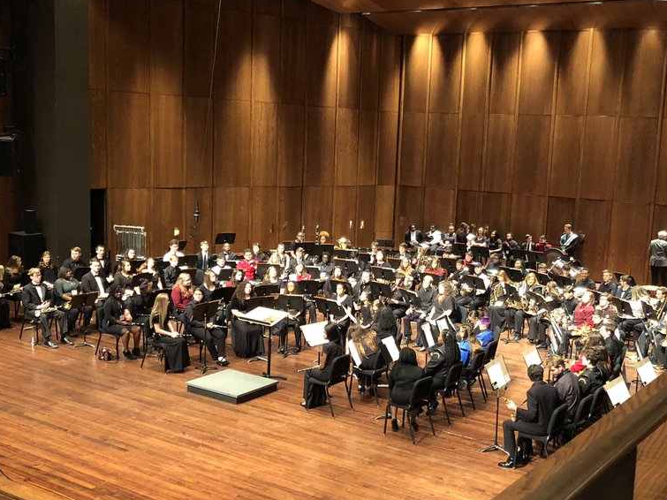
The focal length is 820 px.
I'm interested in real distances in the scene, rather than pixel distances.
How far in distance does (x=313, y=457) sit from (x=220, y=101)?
1303 cm

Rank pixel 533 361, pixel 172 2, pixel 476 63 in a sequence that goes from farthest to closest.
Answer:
pixel 476 63
pixel 172 2
pixel 533 361

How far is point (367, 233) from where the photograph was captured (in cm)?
2432

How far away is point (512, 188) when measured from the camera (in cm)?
2223

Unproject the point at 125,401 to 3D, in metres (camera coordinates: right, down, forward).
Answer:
(-2.57, 1.89, 10.46)

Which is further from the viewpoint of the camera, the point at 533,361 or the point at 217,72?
the point at 217,72

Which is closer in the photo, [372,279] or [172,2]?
[372,279]

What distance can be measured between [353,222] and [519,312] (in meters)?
10.2

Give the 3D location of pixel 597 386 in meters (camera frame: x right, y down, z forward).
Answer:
(2.84, 1.47, 8.66)

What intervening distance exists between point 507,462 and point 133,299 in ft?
22.2

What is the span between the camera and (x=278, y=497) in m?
7.77

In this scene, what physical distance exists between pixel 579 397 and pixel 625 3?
12801 mm

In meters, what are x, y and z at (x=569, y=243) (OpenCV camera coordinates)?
(5.93, -0.17, 20.35)

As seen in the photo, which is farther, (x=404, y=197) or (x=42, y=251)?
(x=404, y=197)

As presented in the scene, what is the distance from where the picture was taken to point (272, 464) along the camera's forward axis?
857 cm

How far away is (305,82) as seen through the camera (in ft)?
72.6

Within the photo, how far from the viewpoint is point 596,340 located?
9754 millimetres

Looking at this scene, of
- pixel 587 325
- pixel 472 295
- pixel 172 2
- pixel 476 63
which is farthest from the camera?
pixel 476 63

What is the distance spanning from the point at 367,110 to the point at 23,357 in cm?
1404

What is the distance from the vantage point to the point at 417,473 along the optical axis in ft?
27.4

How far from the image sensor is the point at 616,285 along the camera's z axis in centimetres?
1407

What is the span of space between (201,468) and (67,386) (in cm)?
330

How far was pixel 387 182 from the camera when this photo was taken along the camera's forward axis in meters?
24.5
